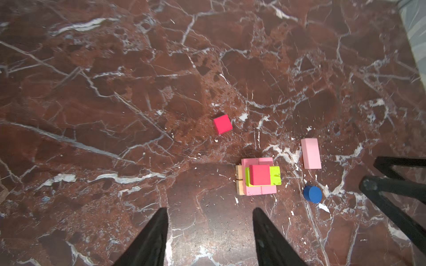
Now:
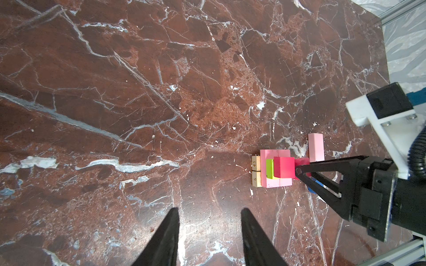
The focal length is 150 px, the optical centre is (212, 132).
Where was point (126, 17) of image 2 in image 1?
[123, 64]
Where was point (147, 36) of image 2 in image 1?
[139, 75]
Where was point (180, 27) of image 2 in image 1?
[165, 62]
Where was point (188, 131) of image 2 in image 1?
[173, 147]
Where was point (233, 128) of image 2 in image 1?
[216, 140]
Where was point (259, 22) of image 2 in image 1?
[238, 41]
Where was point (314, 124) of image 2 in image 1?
[308, 128]
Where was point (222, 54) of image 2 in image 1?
[202, 77]
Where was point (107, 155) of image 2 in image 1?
[109, 170]
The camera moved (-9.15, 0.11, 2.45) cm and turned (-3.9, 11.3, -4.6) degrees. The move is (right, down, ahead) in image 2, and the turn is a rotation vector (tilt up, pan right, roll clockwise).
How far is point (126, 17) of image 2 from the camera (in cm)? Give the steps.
Same point in image 1: (123, 64)
Lens distortion: small, but non-square pixels can throw off triangulation
Estimated depth ≈ 22.7 cm
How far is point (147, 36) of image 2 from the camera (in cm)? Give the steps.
Same point in image 1: (139, 75)
Lens distortion: small, but non-square pixels can throw off triangulation
Estimated depth ≈ 23.6 cm
